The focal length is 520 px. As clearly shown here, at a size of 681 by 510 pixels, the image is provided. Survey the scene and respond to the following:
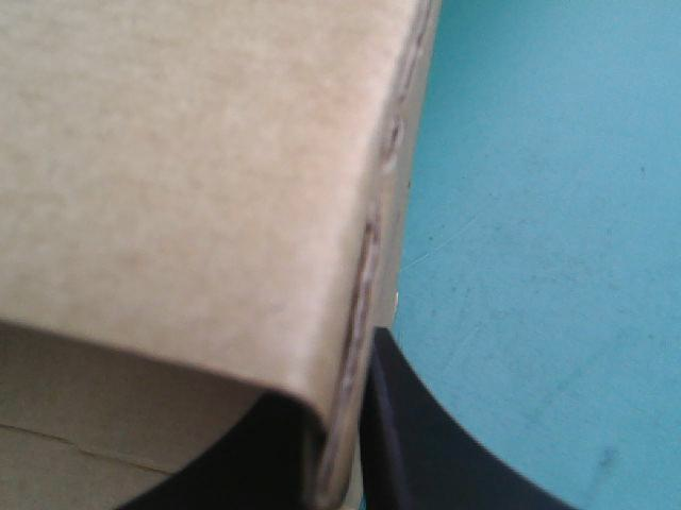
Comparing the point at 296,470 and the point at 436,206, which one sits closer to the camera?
the point at 296,470

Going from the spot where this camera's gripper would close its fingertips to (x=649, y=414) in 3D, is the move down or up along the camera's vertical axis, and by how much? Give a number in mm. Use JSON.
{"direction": "down", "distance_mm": 43}

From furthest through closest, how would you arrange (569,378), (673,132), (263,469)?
(673,132), (569,378), (263,469)

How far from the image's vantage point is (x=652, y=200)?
0.831 feet

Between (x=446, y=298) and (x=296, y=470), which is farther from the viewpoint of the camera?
(x=446, y=298)

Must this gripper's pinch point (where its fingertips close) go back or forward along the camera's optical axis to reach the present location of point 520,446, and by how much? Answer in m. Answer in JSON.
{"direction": "forward", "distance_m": 0.090}

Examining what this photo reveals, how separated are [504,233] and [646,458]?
4.21 inches

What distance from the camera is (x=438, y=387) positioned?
0.728 feet

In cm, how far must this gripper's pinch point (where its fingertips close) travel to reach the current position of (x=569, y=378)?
14.2

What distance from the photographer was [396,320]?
0.235 metres

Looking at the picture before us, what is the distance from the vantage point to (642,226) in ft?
0.814

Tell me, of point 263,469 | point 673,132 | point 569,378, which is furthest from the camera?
point 673,132

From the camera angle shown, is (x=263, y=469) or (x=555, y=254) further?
(x=555, y=254)

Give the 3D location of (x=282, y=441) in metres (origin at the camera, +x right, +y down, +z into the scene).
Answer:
(-0.008, 0.030, 0.075)

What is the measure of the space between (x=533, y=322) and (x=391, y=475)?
7.26 inches

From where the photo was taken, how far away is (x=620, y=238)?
0.810ft

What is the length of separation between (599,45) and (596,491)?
0.741 ft

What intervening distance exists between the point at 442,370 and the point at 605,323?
7.5 cm

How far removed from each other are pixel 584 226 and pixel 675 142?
0.068 m

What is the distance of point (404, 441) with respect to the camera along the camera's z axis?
0.075 metres

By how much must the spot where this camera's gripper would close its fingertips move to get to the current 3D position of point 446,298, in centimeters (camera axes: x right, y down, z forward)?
(4.7, -0.1, 11.7)

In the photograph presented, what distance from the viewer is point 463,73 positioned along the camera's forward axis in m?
0.289

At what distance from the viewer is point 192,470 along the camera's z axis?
6.7 cm

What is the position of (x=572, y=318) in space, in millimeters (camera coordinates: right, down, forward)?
(103, 39, 233)

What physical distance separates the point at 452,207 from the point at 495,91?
2.92 inches

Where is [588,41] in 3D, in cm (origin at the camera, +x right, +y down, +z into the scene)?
(13.8, -10.4, 29.4)

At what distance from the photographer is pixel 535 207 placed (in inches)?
10.06
